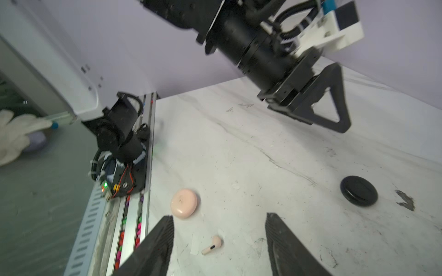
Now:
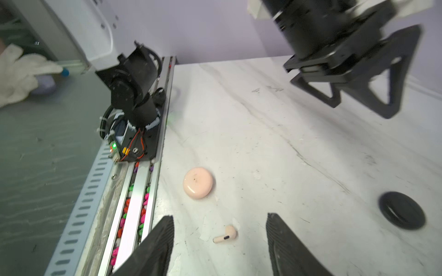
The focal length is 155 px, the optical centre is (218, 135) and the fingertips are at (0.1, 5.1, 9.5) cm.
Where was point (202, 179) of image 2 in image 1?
[187, 199]
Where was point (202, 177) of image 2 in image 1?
[187, 197]
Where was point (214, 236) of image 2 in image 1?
[203, 249]
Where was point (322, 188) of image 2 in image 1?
[293, 185]
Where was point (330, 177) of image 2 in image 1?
[299, 174]
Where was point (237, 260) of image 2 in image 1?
[225, 266]
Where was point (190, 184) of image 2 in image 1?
[177, 205]
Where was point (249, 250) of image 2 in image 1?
[234, 255]
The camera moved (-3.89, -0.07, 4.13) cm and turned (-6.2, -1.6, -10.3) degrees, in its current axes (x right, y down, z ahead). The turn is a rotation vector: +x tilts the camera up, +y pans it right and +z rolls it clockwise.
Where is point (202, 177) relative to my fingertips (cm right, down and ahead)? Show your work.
In image 1: (187, 197)
Lens distortion: small
With the camera's turn undone = (187, 197) rotated by (6.2, 1.6, 10.3) degrees = (184, 172)
Parallax in x = 184 - 202 = -18 px
Pixels from centre = 184 - 218 = -34 px
Depth = (focal length · move right - pixels from centre · move ahead) / parallax = (155 · (-3.89) - (-34) · 4.13) / (-18) = (-602.95 - (-140.42)) / (-18) = -462.53 / (-18) = 25.7 cm
Right of the camera ≈ -2.6 cm
Down from the camera ≈ 6.6 cm
From the fingertips = (right, down, depth) - fingertips = (-2.6, 6.6, 25.7) - (0.1, 5.1, 9.5) = (-2.7, 1.5, 16.2) cm
Between the fingers? no
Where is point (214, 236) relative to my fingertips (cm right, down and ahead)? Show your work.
In image 1: (203, 249)
Lens distortion: small
With the camera's turn undone = (203, 249) rotated by (6.2, 1.6, 10.3) degrees = (191, 221)
Parallax in x = 191 - 214 = -23 px
Pixels from centre = 191 - 218 = -27 px
Depth = (focal length · move right - pixels from centre · move ahead) / parallax = (155 · (-3.89) - (-27) · 4.13) / (-23) = (-602.95 - (-111.51)) / (-23) = -491.44 / (-23) = 21.4 cm
Right of the camera ≈ -0.5 cm
Down from the camera ≈ 13.1 cm
From the fingertips = (right, down, depth) - fingertips = (-0.5, 13.1, 21.4) - (0.1, 5.1, 9.5) = (-0.6, 8.0, 11.9) cm
Between the fingers? no
